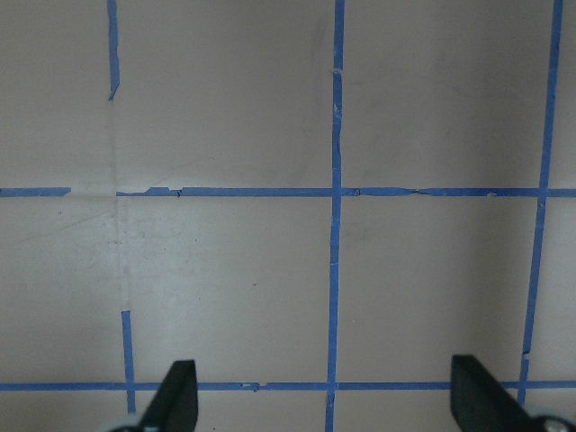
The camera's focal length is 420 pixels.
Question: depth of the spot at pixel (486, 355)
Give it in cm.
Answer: 51.5 cm or so.

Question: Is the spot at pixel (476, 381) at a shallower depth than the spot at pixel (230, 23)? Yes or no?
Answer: Yes

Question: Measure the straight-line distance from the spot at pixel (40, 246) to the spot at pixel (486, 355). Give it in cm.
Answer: approx 55.0 cm

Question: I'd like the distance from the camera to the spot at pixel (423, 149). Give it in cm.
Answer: It's 47.5 cm away.

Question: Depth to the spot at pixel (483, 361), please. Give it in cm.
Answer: About 51.6 cm from the camera.

